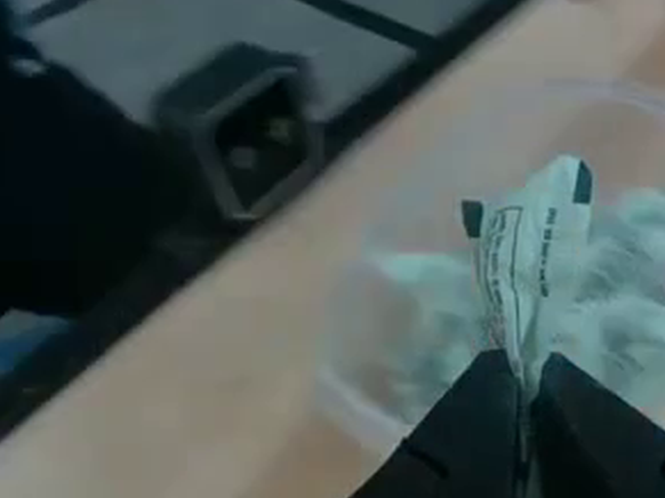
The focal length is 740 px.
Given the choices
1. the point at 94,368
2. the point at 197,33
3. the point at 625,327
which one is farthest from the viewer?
the point at 197,33

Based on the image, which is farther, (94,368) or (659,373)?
(94,368)

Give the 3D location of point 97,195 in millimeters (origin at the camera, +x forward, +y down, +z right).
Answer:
(663, -44, -190)

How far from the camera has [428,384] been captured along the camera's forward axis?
216mm

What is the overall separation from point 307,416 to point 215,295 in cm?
5.9

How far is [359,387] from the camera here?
0.228 m

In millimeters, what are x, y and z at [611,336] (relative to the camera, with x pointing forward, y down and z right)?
(185, 23, 72)

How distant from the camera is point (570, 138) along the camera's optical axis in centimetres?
28.9

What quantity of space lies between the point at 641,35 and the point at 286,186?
18.3 centimetres

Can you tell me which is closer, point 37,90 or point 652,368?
point 652,368

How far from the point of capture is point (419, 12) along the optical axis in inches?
71.26

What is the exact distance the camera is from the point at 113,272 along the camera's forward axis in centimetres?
27.5

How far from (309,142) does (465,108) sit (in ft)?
0.246

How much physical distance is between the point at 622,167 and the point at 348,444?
149 mm

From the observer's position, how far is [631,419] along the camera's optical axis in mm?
76

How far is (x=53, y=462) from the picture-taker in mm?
229

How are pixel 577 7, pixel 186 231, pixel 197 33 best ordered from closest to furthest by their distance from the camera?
1. pixel 186 231
2. pixel 577 7
3. pixel 197 33

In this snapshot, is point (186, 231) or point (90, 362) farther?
point (186, 231)

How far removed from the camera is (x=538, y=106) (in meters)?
0.304

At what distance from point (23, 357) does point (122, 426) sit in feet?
0.148

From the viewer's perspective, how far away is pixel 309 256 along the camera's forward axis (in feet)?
0.876

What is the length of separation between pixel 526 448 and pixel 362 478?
4.80 inches

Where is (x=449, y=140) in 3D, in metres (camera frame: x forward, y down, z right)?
(0.297, -0.043, 0.047)
